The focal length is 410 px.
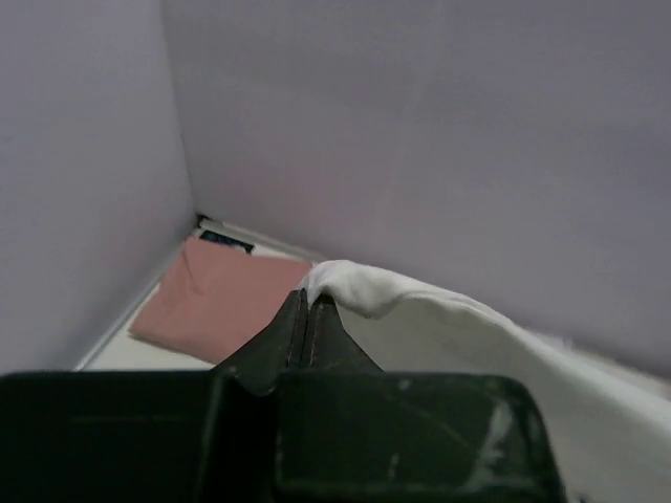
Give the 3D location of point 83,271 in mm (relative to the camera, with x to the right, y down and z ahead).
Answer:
(-350, 23, 585)

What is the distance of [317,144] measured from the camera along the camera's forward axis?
2.082ft

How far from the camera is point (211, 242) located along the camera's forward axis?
2.453ft

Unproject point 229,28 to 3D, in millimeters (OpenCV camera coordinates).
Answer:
(-134, -309, 556)

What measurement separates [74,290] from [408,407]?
0.660m

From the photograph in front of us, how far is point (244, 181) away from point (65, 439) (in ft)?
2.421

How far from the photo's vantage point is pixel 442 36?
18.68 inches

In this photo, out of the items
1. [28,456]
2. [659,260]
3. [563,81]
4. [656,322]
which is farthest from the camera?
[656,322]

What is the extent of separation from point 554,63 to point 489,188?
7.02 inches

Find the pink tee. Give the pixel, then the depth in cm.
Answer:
[220,306], 66.3 cm

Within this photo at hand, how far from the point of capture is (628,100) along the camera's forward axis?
452mm

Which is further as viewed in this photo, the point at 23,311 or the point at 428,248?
the point at 428,248

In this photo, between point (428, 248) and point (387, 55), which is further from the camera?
point (428, 248)

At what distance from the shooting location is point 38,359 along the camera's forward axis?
55.5cm

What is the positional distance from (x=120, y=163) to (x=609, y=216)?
2.246 feet

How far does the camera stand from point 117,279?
0.660m

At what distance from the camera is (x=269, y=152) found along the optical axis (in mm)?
677

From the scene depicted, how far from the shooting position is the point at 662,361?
691 millimetres
